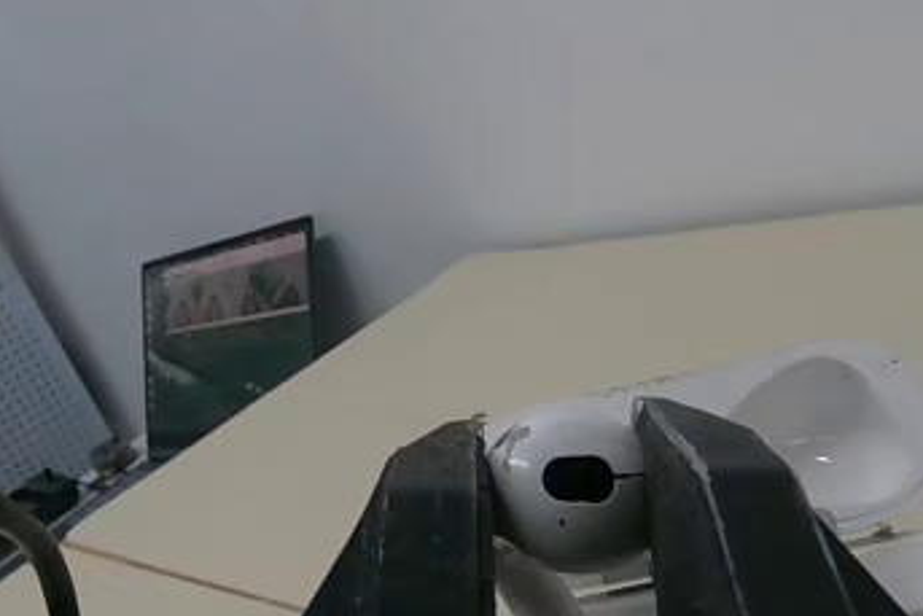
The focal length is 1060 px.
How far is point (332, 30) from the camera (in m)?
0.833
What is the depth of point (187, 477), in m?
0.655
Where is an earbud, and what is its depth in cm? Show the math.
Location: (569, 466)
Edges: (561, 410), (572, 571)
Span in pixels = sqrt((572 - 561)^2 + (571 - 410)^2) = 161 px
True span: about 1.4 cm
Depth = focal length * true span / span in pixels = 1060 * 1.4 / 161 = 9.2 cm
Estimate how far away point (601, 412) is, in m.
0.097
